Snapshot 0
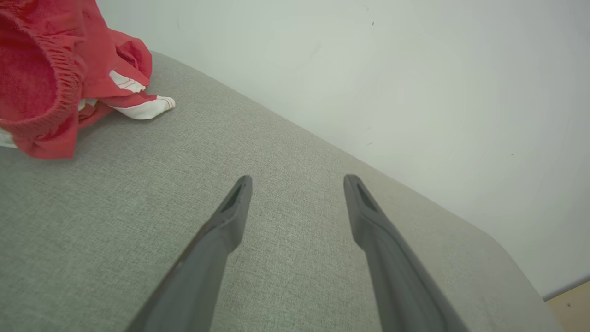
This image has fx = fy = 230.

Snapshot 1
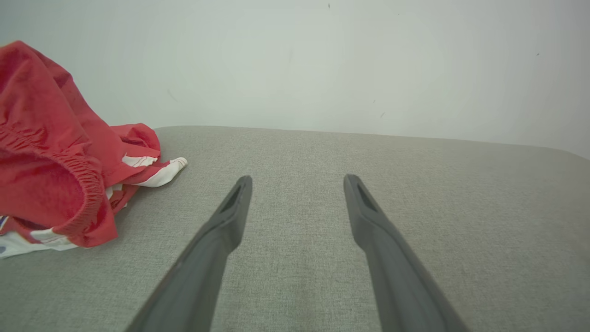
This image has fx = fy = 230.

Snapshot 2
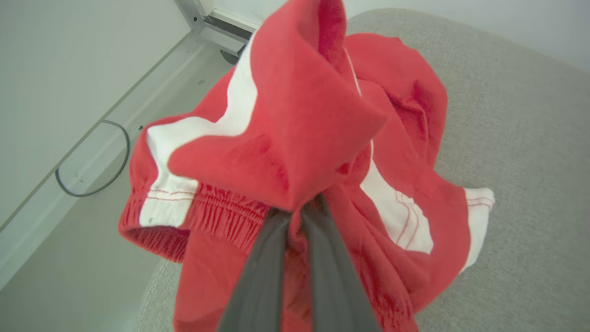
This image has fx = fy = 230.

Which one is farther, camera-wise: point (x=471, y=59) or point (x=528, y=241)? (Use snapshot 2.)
point (x=471, y=59)
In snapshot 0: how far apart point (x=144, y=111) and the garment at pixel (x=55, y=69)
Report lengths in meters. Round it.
0.10
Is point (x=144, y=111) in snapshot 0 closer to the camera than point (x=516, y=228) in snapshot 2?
No
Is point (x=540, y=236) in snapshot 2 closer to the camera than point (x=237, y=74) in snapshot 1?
Yes
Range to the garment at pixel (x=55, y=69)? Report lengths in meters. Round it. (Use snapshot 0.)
0.14
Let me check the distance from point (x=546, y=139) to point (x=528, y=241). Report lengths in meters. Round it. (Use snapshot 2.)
0.09
